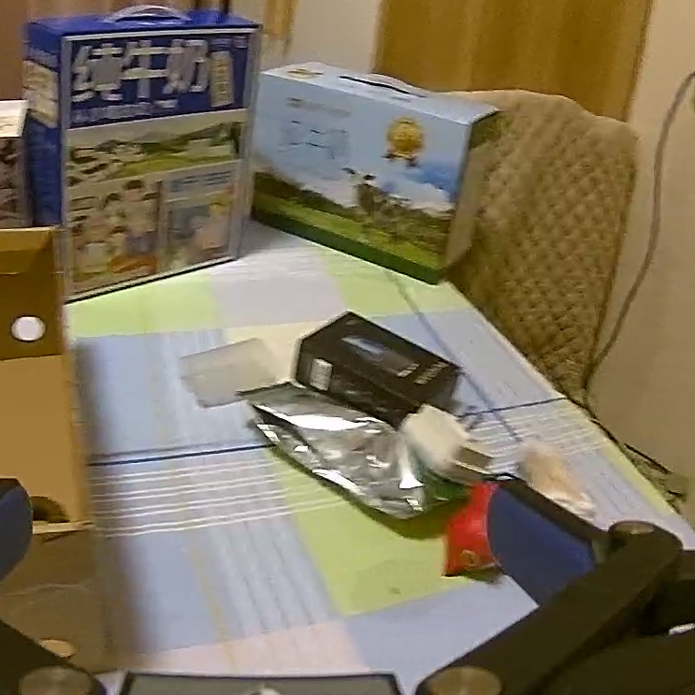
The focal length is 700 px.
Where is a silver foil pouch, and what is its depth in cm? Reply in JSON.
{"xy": [339, 443], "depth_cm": 51.9}
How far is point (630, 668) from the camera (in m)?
0.057
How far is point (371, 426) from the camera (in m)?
0.518
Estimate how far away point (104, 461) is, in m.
0.520
